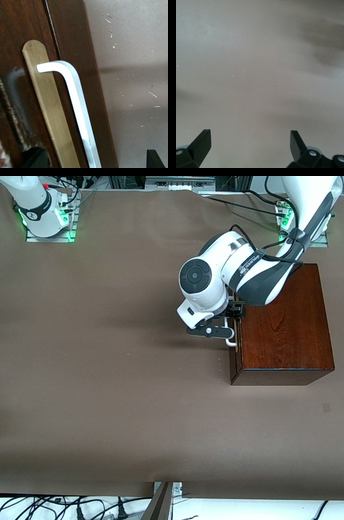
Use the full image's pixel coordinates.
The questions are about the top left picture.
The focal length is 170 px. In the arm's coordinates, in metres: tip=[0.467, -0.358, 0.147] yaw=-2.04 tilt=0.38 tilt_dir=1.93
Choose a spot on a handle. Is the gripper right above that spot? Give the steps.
Handle: at (76, 112)
Going straight down, the gripper lands at: (98, 153)
Error right in the image ≈ -0.018 m
Error up in the image ≈ 0.046 m
Image right, in the arm's axes = (cos(yaw), sin(yaw)) = (cos(-2.04), sin(-2.04)) = (-0.452, -0.892)
Image up, in the arm's axes = (-sin(yaw), cos(yaw)) = (0.892, -0.452)
Move = error right × image right + error up × image up = -0.018 × (-0.452, -0.892) + 0.046 × (0.892, -0.452) = (0.049, -0.005) m
New position = tip + move = (0.467, -0.358) + (0.049, -0.005) = (0.516, -0.363) m
Length of the move = √(0.049² + (-0.005)²) = 0.049 m
Lined up (within 0.02 m)? 0.049 ≥ 0.02, so no
